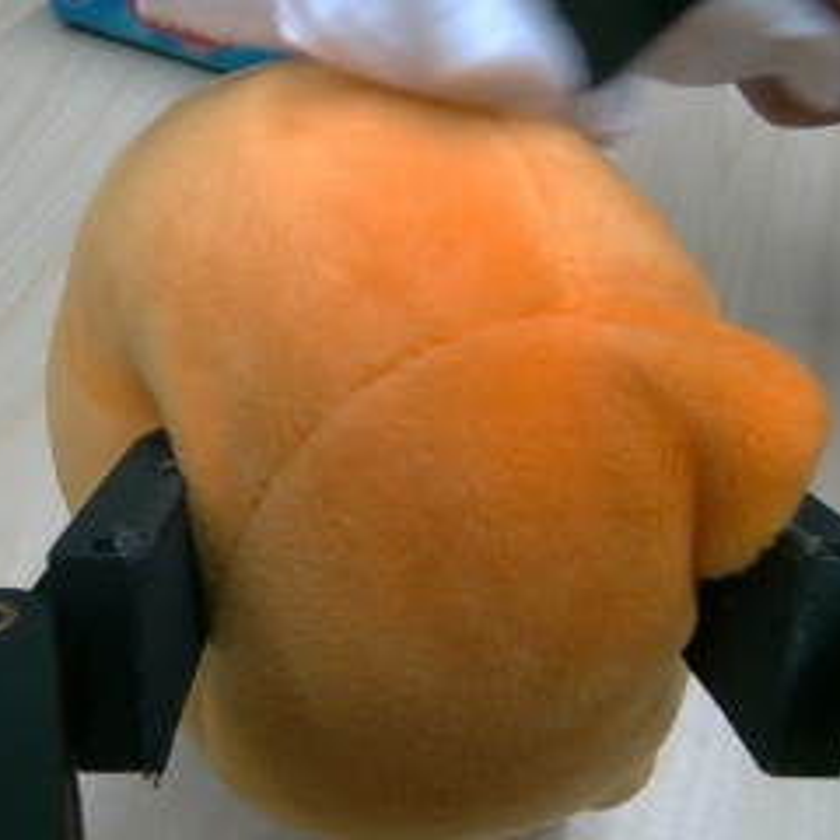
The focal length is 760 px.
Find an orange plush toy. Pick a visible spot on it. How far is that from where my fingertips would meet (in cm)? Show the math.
Where the fingertips would meet: at (428, 470), depth: about 11.4 cm
Orange plush toy: at (386, 295), depth: about 7.3 cm
Ahead = object depth - fingertip depth = 7.3 - 11.4 = -4.1 cm
Right of the fingertips: about -0.7 cm
Down from the fingertips: about -1.9 cm
Distance = sqrt(ahead^2 + right^2 + down^2) = sqrt((-4.1)^2 + (-0.7)^2 + (-1.9)^2) = 4.6 cm
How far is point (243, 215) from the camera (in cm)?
7.8
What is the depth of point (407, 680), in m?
0.075
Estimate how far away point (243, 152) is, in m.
0.080
